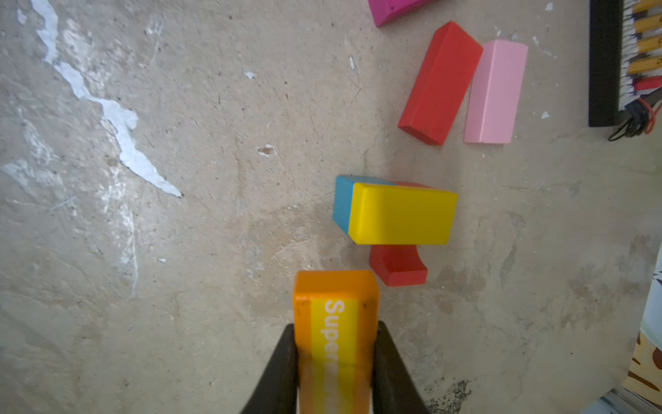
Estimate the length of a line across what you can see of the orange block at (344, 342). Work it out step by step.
Physical size ≈ 2.7 cm
Edge pixels: (295, 342), (374, 342)
Apparent size = 374 - 295 = 79 px
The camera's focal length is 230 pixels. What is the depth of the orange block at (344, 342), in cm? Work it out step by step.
Distance from the camera = focal length · physical size / apparent size = 230 · 2.7 / 79 = 7.9 cm
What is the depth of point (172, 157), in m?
0.124
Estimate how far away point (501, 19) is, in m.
0.160
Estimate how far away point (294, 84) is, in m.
0.133
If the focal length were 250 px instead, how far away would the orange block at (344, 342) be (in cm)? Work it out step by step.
Distance from the camera = focal length · physical size / apparent size = 250 · 2.7 / 79 = 8.5 cm
